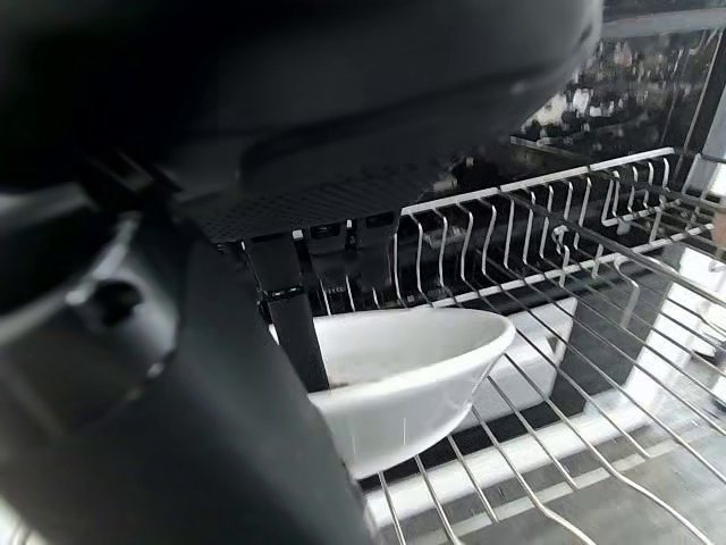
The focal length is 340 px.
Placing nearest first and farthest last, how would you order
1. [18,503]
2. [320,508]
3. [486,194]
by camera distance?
[18,503], [320,508], [486,194]

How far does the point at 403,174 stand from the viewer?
0.240 feet

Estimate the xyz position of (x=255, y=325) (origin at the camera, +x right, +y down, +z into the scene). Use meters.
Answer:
(-0.019, 0.007, 0.061)

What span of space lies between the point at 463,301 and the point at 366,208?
0.255 metres

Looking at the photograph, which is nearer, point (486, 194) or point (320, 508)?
point (320, 508)

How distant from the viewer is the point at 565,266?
12.14 inches

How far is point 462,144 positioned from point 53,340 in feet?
0.231

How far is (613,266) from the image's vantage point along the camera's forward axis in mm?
309

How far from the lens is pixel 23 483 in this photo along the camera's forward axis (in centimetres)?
4.2

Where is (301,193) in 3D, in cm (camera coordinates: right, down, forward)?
(-1.3, -1.9, 7.2)

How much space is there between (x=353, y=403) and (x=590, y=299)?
0.316 metres

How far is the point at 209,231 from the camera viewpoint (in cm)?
7.6

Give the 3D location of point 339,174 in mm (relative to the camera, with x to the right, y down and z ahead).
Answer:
(-4, -22, 68)

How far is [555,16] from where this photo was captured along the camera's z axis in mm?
47

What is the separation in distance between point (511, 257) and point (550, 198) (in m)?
0.057

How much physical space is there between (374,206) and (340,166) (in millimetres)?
19

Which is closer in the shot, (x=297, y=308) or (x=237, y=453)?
(x=237, y=453)

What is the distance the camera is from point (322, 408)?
0.091 meters

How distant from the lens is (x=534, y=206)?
28.4cm

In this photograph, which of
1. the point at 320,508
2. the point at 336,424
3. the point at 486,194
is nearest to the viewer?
the point at 320,508

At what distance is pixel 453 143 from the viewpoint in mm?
66

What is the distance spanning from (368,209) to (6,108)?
6.3 cm

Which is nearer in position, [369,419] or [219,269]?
[219,269]
